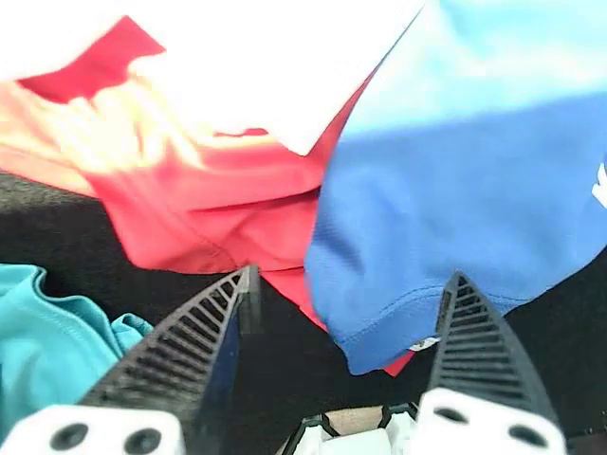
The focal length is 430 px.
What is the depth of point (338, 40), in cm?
18.7
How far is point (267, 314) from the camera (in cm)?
23.8
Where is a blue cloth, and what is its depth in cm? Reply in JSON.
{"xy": [470, 151], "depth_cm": 19.7}
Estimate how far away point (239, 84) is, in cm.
19.5
